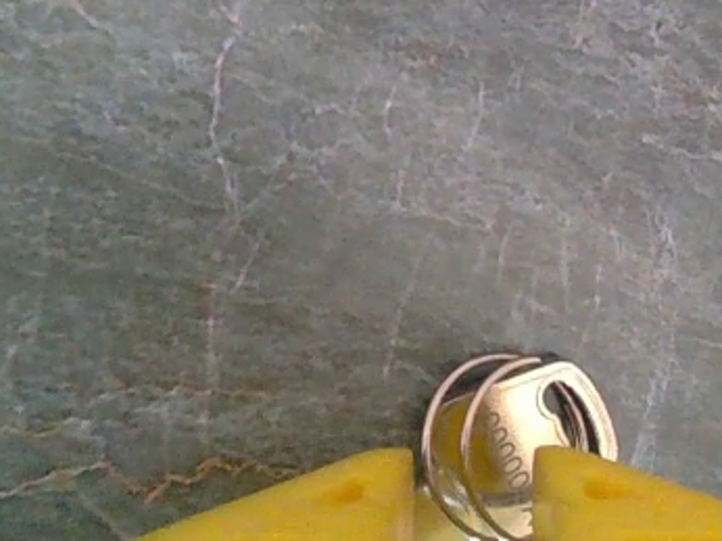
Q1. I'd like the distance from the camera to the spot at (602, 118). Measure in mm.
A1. 102 mm.

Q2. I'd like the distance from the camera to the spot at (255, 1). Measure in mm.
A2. 92 mm.

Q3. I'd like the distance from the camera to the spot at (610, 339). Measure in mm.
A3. 106 mm.

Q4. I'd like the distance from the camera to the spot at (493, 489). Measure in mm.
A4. 99 mm.

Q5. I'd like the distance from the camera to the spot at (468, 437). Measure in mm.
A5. 99 mm.

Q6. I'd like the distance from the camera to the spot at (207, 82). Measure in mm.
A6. 93 mm.

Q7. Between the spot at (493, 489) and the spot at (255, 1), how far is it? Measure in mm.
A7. 63 mm.

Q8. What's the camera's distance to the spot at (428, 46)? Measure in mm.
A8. 97 mm.

